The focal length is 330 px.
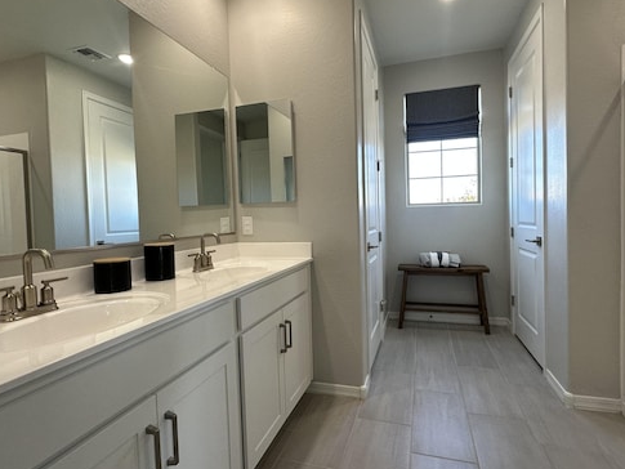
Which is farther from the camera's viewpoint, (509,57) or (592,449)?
(509,57)

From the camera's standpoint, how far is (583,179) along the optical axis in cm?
172

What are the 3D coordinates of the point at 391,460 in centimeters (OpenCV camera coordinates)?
(35, 100, 145)

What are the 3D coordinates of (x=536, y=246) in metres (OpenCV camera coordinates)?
(1.56, 0.08, 2.22)

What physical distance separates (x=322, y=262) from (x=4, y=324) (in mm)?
1401

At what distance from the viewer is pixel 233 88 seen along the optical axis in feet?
6.96

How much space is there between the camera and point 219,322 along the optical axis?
1.11 m

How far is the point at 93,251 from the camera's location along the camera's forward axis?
1279 millimetres

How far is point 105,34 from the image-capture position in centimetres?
134

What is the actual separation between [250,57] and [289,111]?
1.51 ft

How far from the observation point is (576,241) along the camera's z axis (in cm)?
175

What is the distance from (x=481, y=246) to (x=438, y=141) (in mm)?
1133

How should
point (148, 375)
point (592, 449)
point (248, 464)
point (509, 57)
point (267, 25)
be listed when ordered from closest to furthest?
1. point (148, 375)
2. point (248, 464)
3. point (592, 449)
4. point (267, 25)
5. point (509, 57)

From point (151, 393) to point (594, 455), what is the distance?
185 centimetres

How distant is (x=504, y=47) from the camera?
290 centimetres

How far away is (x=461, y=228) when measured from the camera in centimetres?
320

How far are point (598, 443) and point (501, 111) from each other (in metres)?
2.65

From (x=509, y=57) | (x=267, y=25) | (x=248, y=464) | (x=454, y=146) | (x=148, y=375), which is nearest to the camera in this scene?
(x=148, y=375)

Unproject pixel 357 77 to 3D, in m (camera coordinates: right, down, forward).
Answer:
(0.27, -0.93, 1.93)

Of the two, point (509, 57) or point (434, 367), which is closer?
point (434, 367)

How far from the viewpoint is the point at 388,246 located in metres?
3.43

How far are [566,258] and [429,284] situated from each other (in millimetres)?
1558

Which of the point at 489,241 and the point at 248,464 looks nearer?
the point at 248,464
